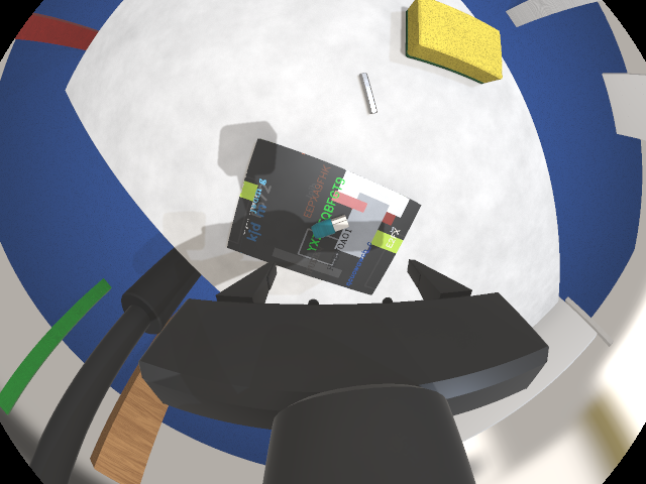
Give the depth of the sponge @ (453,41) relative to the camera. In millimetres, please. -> 136 mm
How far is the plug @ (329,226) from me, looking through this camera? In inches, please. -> 8.9 in
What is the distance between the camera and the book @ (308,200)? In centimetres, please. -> 22.9 cm
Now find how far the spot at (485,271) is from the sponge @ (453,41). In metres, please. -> 0.306 m
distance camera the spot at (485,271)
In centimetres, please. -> 28.7 cm
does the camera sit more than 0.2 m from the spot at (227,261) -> yes
